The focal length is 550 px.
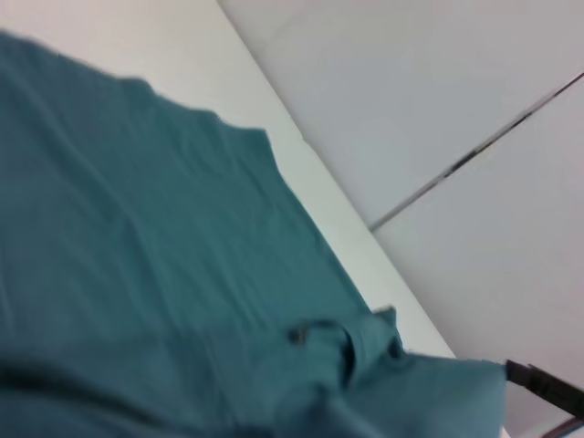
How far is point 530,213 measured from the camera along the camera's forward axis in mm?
833

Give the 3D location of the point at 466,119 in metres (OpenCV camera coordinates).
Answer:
(0.280, -0.161, 0.868)

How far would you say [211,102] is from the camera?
66.7 centimetres

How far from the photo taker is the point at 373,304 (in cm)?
68.4

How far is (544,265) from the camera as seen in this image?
82.7 cm

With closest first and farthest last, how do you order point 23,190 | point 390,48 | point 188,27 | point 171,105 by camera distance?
point 23,190
point 171,105
point 188,27
point 390,48

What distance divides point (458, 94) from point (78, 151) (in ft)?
2.192

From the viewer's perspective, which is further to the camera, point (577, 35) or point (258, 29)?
point (258, 29)

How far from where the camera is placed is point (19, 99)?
349 mm

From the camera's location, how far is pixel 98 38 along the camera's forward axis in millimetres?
513

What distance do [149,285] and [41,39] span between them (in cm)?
22.3

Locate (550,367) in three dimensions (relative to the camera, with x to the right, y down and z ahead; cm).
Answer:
(38.8, 21.2, 82.4)

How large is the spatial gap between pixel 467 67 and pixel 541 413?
53.4 cm

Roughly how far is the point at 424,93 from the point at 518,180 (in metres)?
0.199

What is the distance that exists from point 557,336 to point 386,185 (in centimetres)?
33.9

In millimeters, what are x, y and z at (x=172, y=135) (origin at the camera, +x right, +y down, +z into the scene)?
(-101, -78, 499)

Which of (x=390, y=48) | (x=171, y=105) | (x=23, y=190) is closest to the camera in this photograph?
(x=23, y=190)

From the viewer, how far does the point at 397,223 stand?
91.2cm

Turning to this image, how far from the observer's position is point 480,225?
0.861 metres

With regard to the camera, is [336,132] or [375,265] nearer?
[375,265]

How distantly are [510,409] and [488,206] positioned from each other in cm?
31.0

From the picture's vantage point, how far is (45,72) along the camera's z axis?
39.5 cm

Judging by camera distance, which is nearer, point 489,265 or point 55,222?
point 55,222
